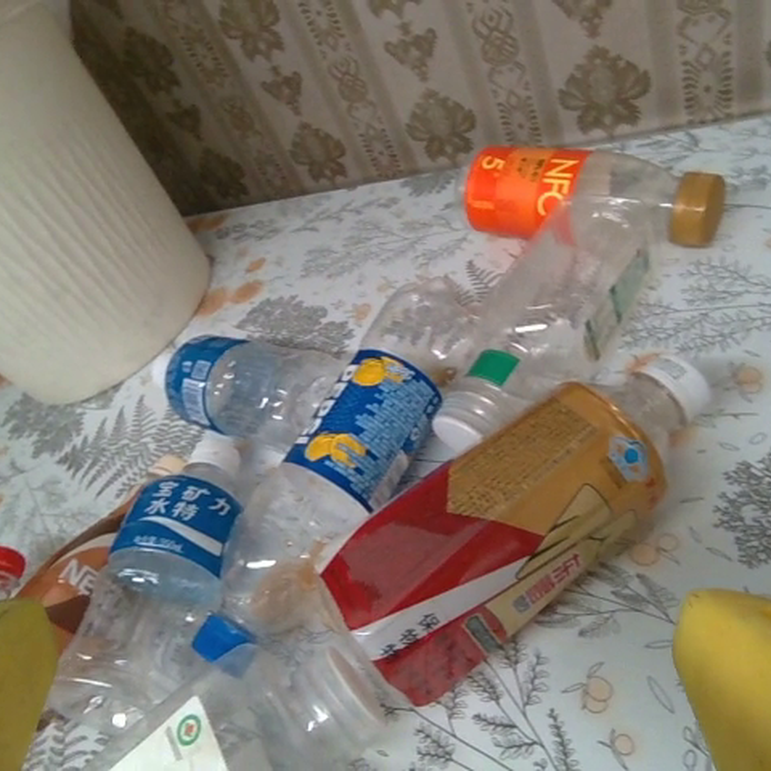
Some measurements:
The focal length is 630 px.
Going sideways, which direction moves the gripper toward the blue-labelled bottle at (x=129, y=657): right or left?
left
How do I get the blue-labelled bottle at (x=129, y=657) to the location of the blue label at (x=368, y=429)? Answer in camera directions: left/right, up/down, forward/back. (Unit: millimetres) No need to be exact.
right by 127 millimetres, up by 123 millimetres, back by 20 millimetres
